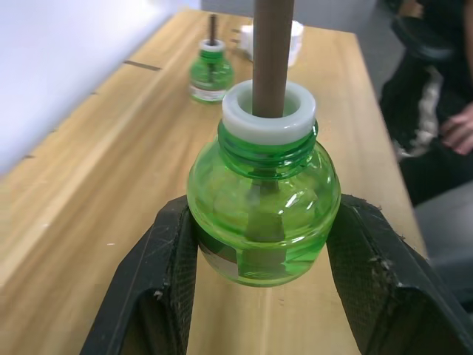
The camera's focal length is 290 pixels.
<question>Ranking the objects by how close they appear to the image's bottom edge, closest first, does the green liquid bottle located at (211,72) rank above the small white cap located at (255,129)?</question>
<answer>No.</answer>
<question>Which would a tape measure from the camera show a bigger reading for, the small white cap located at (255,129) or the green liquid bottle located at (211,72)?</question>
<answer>The green liquid bottle.</answer>
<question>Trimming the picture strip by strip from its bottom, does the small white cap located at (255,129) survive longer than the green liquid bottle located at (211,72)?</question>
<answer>No.</answer>
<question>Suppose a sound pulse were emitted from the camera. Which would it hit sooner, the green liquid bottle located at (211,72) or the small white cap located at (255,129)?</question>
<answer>The small white cap.</answer>
